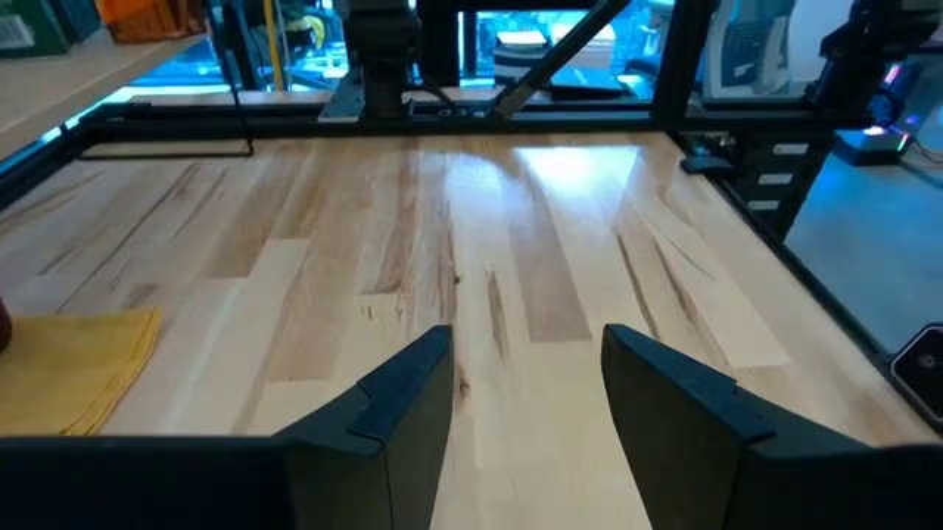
| left or right from the fingertips to the yellow cloth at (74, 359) | left |
| wrist image vertical delta from the tool axis to the yellow cloth | down by 0.11 meters |
| the yellow cloth approach-axis distance ahead of gripper | 0.17 meters |
